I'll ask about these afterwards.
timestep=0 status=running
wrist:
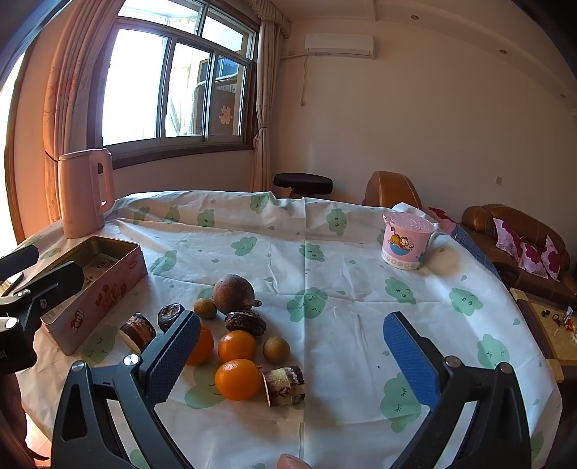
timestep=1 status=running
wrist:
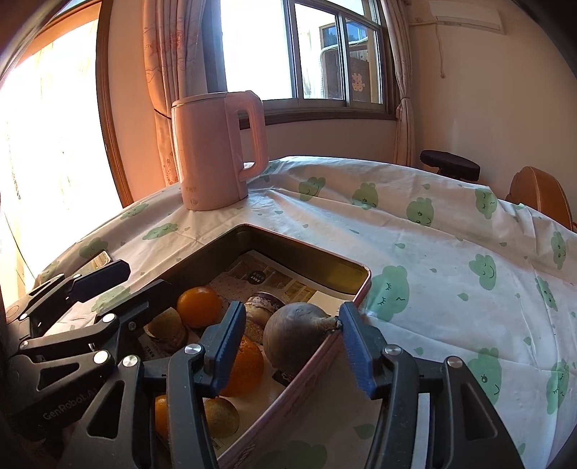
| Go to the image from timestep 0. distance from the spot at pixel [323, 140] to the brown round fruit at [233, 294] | 96.5 inches. |
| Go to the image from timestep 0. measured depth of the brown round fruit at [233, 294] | 8.6 inches. |
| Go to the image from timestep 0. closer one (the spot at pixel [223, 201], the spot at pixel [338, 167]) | The spot at pixel [223, 201]. |
